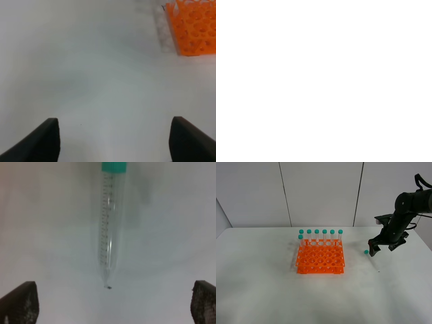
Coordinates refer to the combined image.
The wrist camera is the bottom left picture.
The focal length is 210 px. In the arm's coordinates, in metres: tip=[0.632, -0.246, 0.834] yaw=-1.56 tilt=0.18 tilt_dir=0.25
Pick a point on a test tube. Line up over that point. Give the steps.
Test tube: pixel (109, 229)
Where the gripper would land: (112, 253)
Error right in the image ≈ -0.003 m
Error up in the image ≈ 0.024 m
Image right, in the arm's axes = (cos(yaw), sin(yaw)) = (cos(-1.56), sin(-1.56)) = (0.011, -1.000)
Image up, in the arm's axes = (-sin(yaw), cos(yaw)) = (1.000, 0.011)
Move = error right × image right + error up × image up = -0.003 × (0.011, -1.000) + 0.024 × (1.000, 0.011) = (0.024, 0.003) m
Target = tip + move = (0.632, -0.246) + (0.024, 0.003) = (0.656, -0.243) m
Distance to move = √(0.024² + 0.003²) = 0.024 m
Lined up before moving (within 0.02 m)? 0.024 ≥ 0.02, so no
